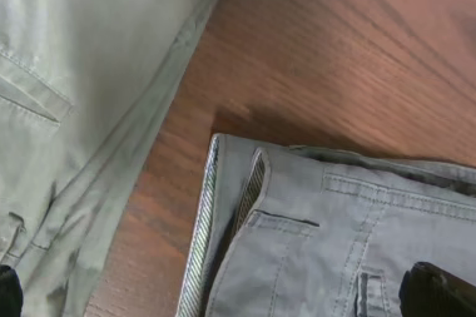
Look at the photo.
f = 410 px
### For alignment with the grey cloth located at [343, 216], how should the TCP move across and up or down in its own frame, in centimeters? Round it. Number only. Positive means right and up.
(9, -9)

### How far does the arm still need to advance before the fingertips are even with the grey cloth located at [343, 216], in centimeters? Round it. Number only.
15

